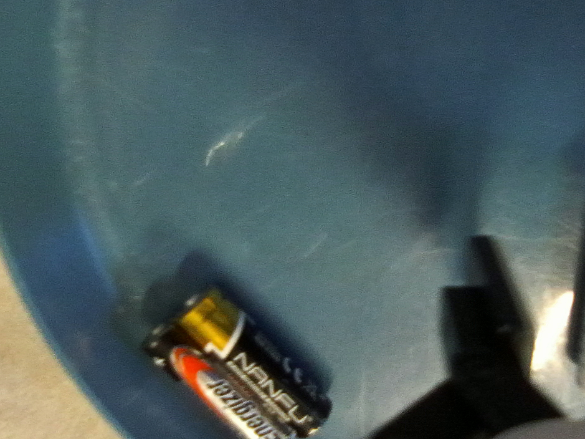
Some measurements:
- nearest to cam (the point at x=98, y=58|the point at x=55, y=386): The point at x=98, y=58.
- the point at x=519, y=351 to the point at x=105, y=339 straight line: 11 centimeters.
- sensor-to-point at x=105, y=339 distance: 18 centimeters.
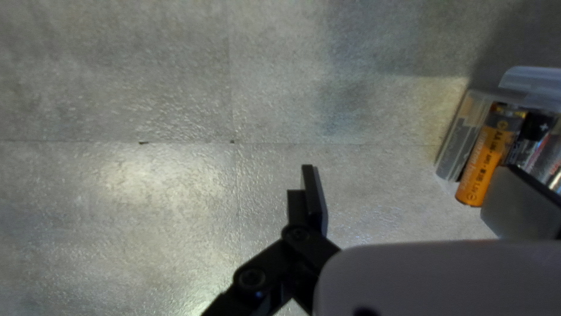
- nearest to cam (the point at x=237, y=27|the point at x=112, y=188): The point at x=237, y=27.
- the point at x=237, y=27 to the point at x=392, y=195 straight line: 14 centimeters.
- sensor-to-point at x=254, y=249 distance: 22 centimeters.
